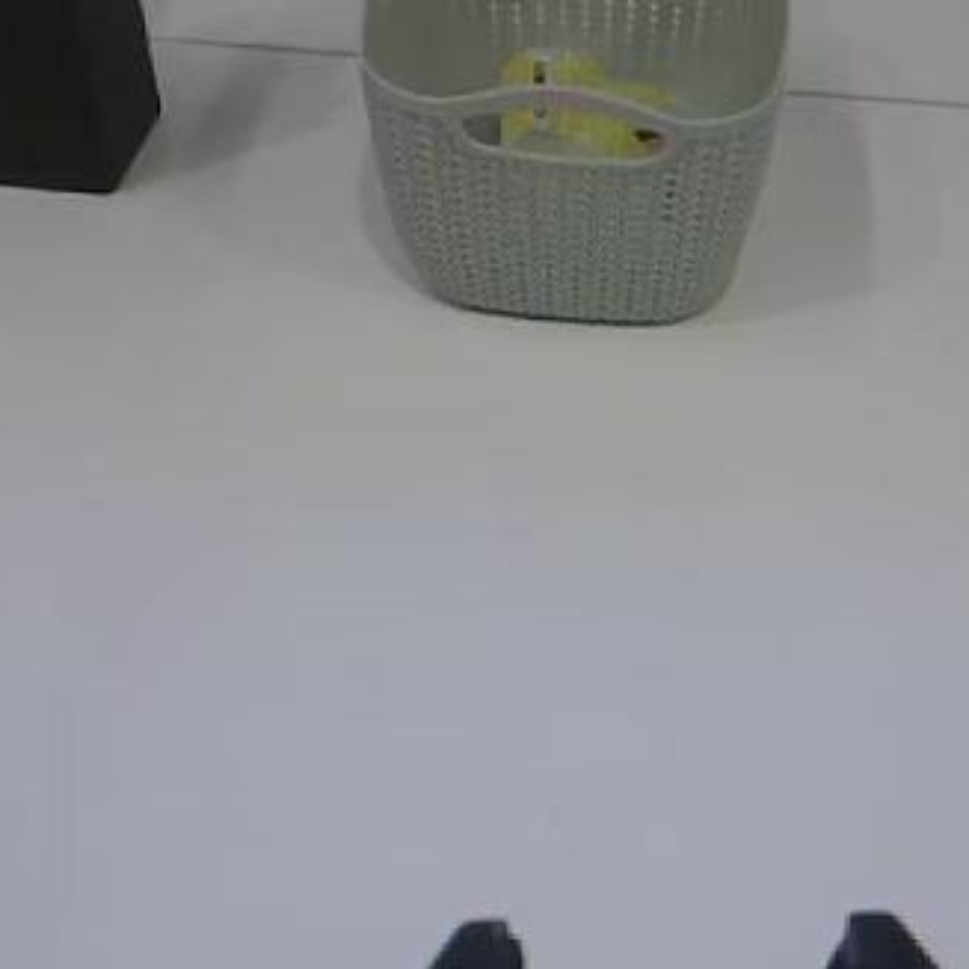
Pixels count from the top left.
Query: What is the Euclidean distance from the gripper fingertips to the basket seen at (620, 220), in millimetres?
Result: I estimate 436 mm.
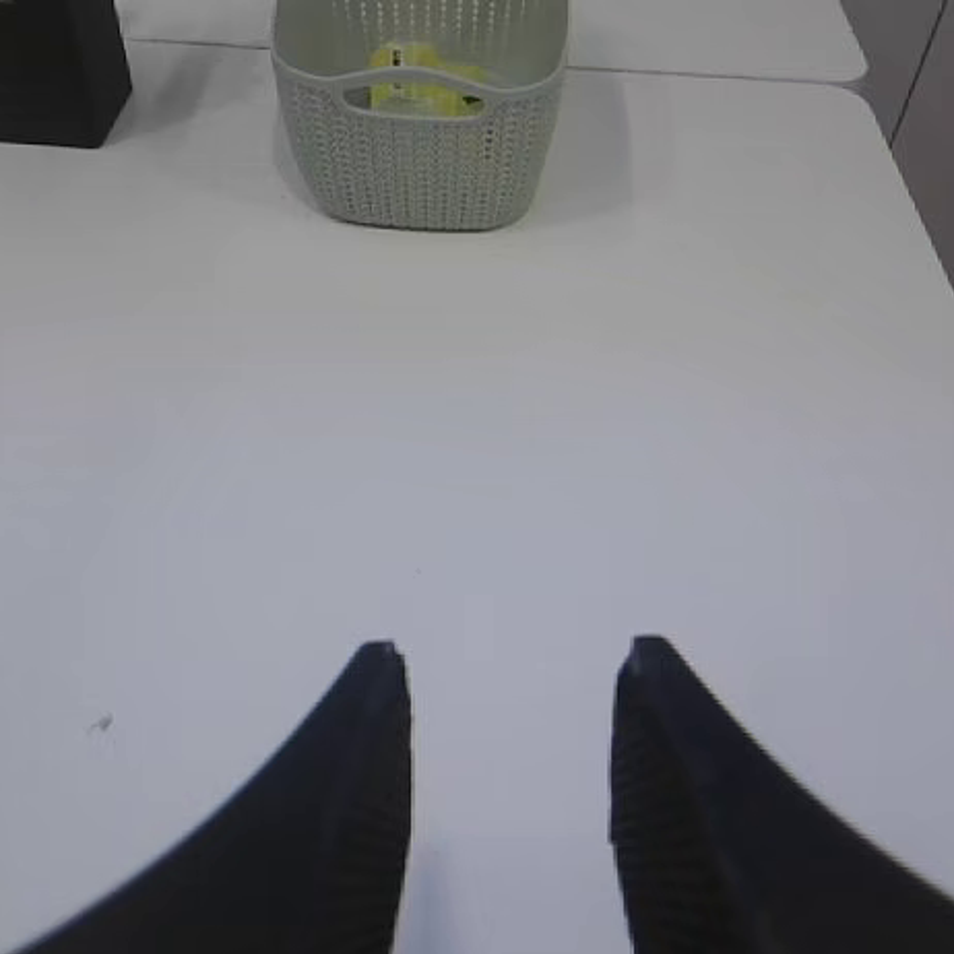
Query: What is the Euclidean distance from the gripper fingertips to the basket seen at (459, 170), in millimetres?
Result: I estimate 440 mm.
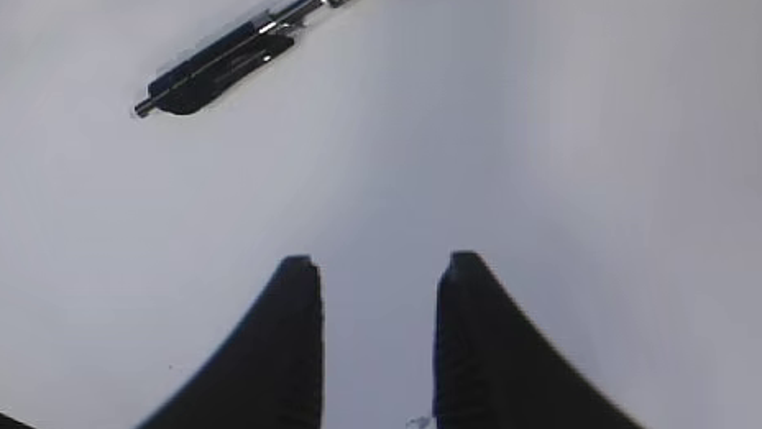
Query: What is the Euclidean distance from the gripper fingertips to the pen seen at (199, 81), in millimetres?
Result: I estimate 152 mm.
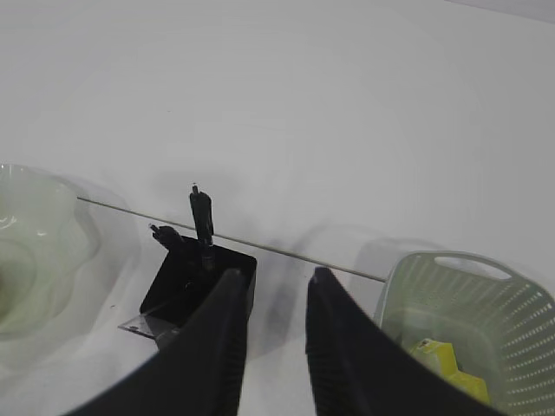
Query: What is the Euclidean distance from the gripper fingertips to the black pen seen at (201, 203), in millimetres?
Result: I estimate 217 mm.
